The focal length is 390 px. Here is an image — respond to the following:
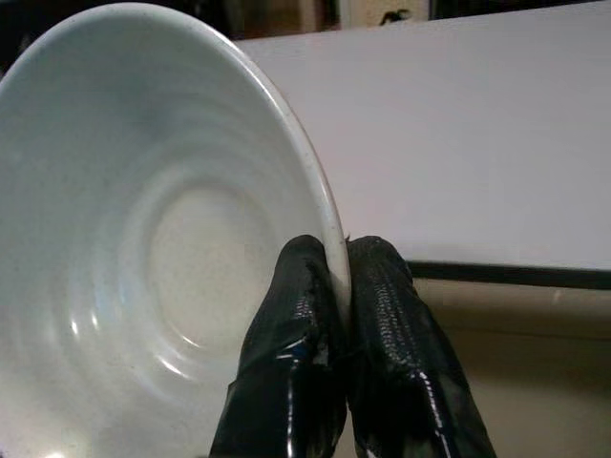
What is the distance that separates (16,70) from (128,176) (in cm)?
4.6

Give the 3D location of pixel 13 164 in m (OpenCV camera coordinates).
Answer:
(-0.106, -0.022, 0.139)

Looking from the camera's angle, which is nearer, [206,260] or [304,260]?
[304,260]

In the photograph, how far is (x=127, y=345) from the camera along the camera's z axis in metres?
0.155

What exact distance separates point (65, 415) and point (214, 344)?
0.065 metres

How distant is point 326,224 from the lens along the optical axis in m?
0.079

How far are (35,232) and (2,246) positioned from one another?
0.039 feet

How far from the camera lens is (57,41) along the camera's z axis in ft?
0.368

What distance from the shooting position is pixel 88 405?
151 millimetres

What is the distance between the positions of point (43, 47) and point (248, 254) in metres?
0.088

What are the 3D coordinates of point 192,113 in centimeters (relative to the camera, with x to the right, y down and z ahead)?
(-3.6, -3.6, 12.3)

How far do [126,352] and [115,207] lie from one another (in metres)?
0.058

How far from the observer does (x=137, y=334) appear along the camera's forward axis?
155 millimetres

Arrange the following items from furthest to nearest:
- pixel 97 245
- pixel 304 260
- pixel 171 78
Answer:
1. pixel 97 245
2. pixel 171 78
3. pixel 304 260

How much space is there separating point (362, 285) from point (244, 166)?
66 mm

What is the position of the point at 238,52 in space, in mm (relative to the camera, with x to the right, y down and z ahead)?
(-15, -39, 86)

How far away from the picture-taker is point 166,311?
0.153m

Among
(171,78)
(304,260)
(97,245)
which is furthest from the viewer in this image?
(97,245)

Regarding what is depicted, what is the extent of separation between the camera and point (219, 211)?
137 mm

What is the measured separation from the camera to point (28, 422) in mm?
145

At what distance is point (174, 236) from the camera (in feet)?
0.485

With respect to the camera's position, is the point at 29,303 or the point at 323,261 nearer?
the point at 323,261
